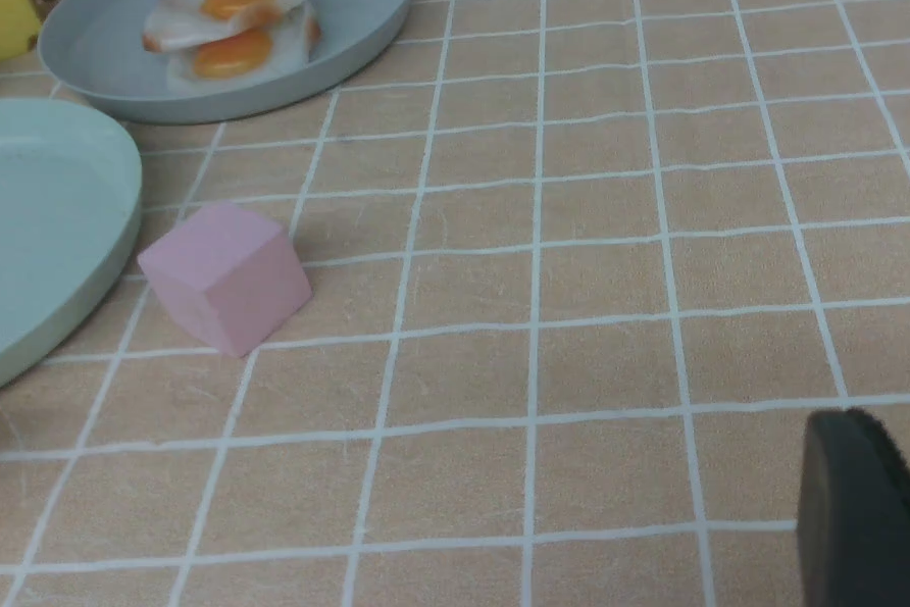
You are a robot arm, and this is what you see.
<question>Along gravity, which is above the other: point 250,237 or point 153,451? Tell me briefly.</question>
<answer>Point 250,237 is higher.</answer>
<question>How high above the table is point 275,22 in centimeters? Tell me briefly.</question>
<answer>Its height is 1.5 centimetres.</answer>
